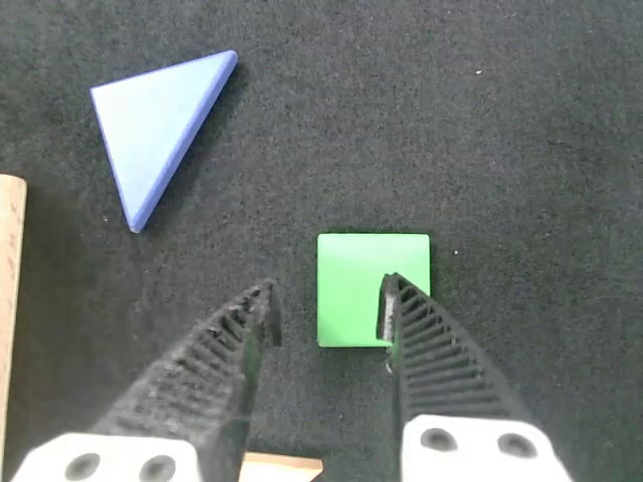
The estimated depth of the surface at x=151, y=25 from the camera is 15.8 cm.
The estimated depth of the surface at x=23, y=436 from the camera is 14.6 cm.
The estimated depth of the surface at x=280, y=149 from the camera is 15.5 cm.
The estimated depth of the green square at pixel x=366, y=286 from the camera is 14.4 cm.
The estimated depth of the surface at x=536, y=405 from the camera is 14.8 cm.
